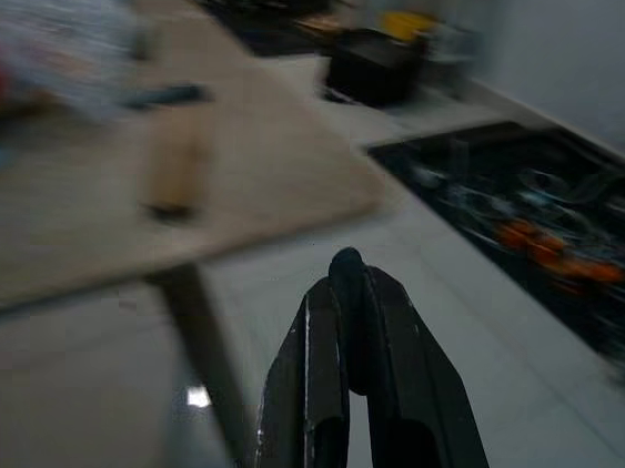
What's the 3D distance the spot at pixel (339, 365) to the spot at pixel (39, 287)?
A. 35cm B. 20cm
B
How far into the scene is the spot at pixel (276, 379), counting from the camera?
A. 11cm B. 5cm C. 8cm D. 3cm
C
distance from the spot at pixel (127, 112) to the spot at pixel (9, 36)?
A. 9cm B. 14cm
A
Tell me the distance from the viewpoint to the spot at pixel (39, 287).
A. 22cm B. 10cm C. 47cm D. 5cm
A
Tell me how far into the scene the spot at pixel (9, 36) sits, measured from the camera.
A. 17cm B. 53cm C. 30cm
C
